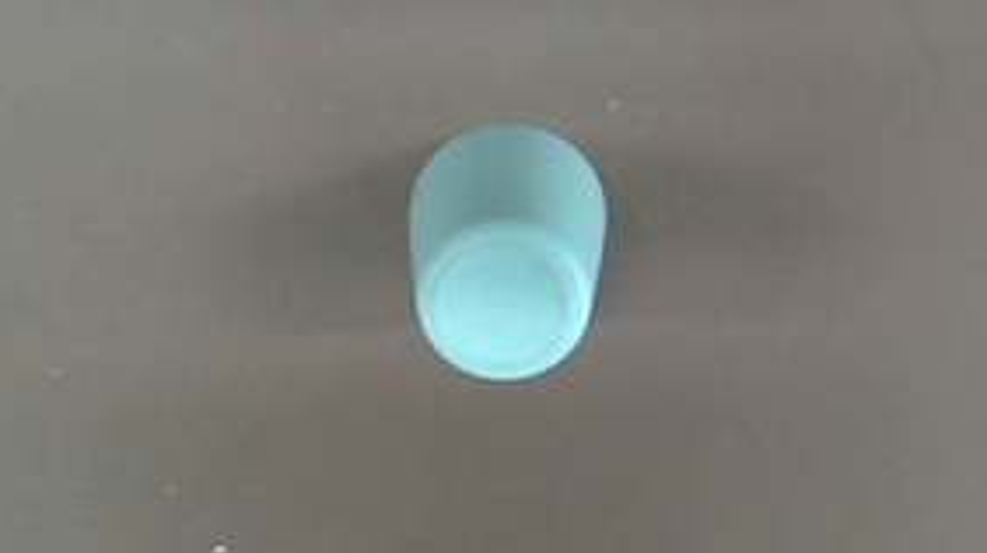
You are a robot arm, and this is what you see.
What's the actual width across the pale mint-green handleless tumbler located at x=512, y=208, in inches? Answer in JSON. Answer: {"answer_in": 2.5}
